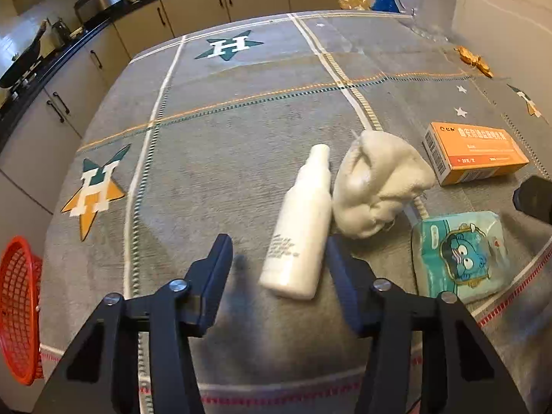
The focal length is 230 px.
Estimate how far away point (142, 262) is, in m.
0.139
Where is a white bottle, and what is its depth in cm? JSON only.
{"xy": [304, 230], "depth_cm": 11.5}
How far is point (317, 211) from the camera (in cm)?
12.1
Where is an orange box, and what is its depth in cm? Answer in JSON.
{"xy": [475, 154], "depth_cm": 13.2}
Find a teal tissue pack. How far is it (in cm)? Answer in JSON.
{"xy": [460, 257], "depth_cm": 10.2}
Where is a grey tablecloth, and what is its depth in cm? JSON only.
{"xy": [220, 154], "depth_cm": 18.7}
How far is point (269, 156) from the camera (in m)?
0.180
